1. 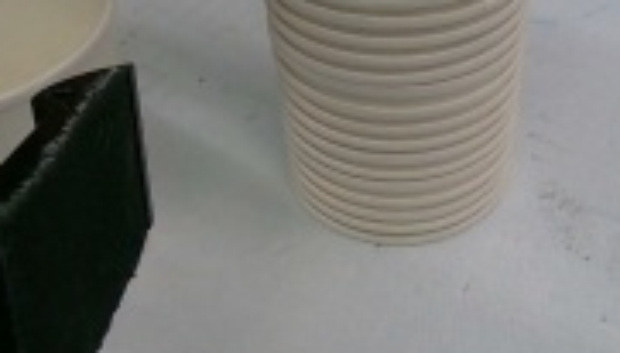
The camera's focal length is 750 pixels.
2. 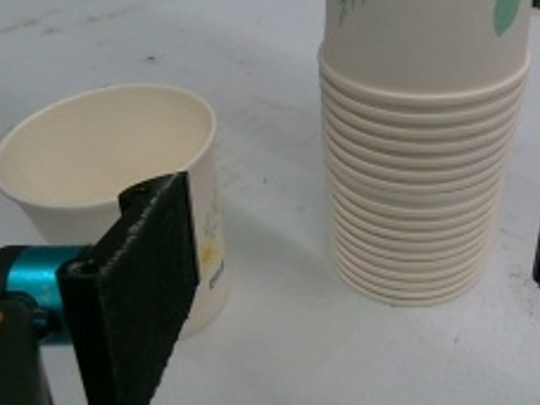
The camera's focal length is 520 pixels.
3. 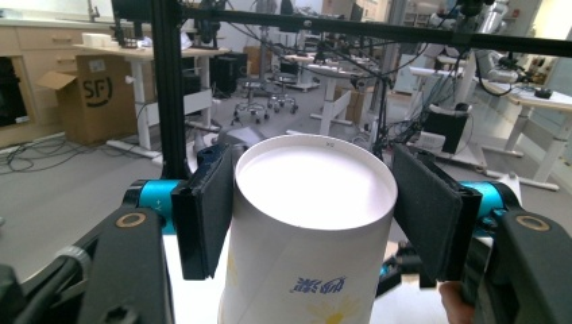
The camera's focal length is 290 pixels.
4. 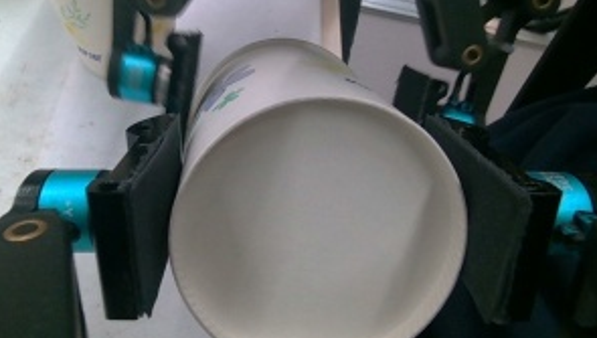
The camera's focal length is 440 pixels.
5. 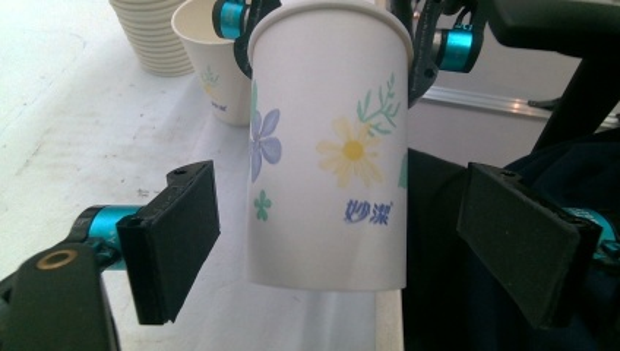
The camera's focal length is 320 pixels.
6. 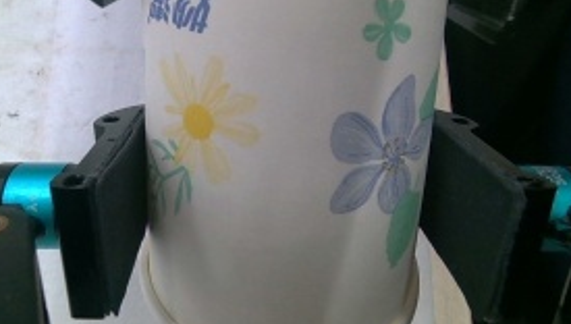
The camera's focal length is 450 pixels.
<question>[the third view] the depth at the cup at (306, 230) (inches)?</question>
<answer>About 2.7 in</answer>
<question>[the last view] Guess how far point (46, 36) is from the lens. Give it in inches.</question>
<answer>About 6.7 in</answer>
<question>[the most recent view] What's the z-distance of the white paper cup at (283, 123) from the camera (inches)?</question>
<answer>About 2.4 in</answer>
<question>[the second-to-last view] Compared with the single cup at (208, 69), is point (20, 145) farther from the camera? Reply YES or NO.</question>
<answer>YES</answer>
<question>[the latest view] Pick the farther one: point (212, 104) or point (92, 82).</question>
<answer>Point (92, 82)</answer>
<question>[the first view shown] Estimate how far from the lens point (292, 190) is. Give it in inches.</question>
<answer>About 9.5 in</answer>
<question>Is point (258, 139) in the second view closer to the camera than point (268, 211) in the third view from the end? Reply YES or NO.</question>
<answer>NO</answer>
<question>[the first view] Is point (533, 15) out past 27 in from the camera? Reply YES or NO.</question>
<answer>NO</answer>
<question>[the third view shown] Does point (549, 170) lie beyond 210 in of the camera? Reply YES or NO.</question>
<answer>NO</answer>
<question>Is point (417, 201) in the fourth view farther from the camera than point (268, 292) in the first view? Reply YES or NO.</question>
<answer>NO</answer>
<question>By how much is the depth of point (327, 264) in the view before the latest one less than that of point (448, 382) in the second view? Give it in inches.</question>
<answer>3.7 in</answer>
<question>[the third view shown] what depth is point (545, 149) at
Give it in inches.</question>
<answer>About 94.5 in</answer>
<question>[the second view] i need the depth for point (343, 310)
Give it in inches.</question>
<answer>About 8.2 in</answer>
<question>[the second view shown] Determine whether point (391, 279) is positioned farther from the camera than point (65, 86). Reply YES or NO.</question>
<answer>NO</answer>
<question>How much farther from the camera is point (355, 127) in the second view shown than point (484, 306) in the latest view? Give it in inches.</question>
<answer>3.8 in</answer>
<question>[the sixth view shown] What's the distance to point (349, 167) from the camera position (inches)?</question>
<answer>About 2.5 in</answer>
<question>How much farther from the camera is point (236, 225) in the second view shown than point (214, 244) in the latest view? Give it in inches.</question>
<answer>7.5 in</answer>
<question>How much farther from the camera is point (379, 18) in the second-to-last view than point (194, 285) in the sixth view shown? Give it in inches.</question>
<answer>0.8 in</answer>
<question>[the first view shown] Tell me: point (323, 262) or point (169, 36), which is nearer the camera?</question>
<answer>Point (323, 262)</answer>
